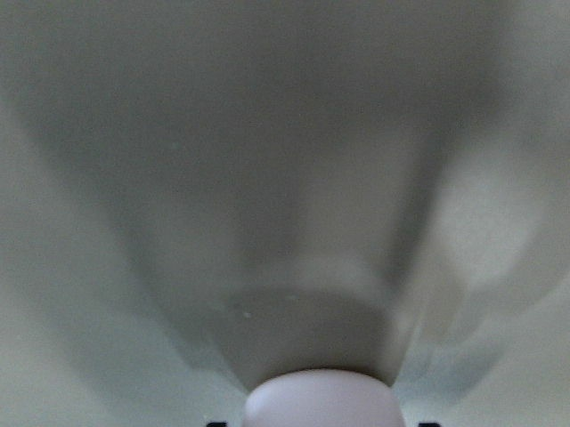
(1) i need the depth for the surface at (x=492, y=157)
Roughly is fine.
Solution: about 7 cm
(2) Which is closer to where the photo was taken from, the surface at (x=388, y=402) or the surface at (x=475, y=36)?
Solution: the surface at (x=475, y=36)
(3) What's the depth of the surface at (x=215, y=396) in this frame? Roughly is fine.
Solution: about 16 cm
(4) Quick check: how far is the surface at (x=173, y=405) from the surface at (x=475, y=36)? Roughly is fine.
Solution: about 17 cm
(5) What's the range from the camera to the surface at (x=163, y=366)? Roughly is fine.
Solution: about 14 cm
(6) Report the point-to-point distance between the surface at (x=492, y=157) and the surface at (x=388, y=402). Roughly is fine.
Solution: about 10 cm
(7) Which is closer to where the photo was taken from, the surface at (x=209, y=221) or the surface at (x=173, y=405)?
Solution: the surface at (x=209, y=221)
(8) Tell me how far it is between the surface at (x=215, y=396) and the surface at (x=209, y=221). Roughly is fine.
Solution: about 11 cm
